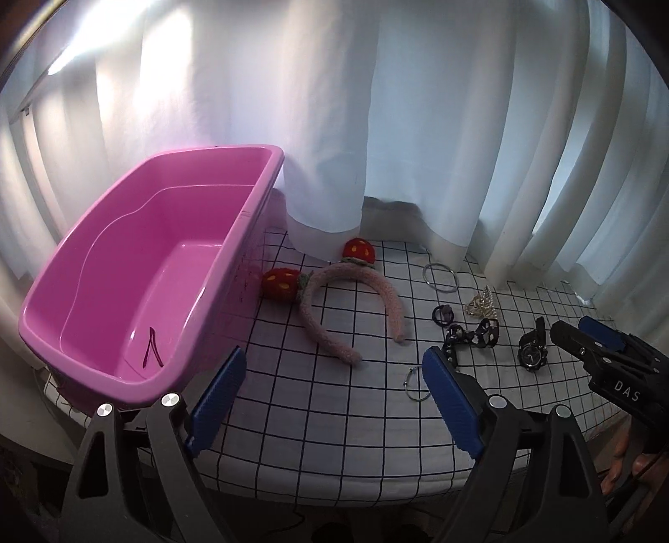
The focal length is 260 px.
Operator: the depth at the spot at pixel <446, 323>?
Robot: Roughly 377 millimeters from the viewpoint.
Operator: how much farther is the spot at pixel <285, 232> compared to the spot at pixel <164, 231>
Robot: It's 99 millimeters farther away.
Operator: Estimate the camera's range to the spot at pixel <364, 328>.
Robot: It's 364 millimeters away.
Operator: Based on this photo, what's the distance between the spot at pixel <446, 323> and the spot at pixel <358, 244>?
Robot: They're about 195 millimeters apart.
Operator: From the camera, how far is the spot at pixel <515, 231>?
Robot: Estimated at 346 millimeters.
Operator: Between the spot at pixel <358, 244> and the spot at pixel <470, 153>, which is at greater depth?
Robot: The more distant is the spot at pixel <358, 244>.
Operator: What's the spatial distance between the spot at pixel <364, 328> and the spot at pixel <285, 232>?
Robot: Best guess: 248 millimeters.
